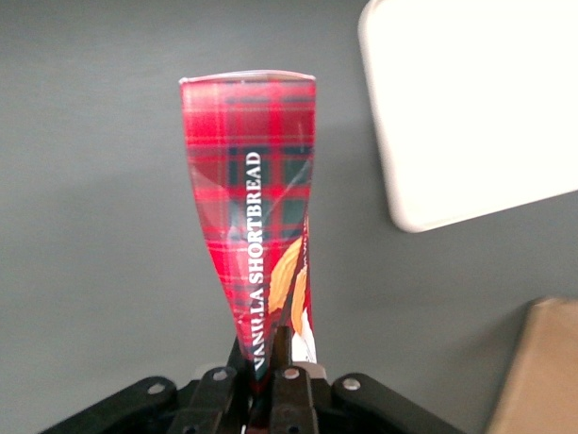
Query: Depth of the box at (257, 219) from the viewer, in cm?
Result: 10.4 cm.
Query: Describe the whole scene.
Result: A black gripper at the bottom of the view is holding a red tartan package labelled "VANILLA SHORTBREAD" above a plain grey surface. A white object with rounded corners is at the upper right, partly out of view. Part of a brown object shows at the lower right edge.
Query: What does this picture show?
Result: It shows a black gripper holding a red tartan package of vanilla shortbread over a grey surface, with a white object and a brown object partly visible on the right.
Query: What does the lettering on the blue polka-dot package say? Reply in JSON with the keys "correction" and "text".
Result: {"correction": "The package is red tartan, not blue polka-dot.", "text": "VANILLA SHORTBREAD"}
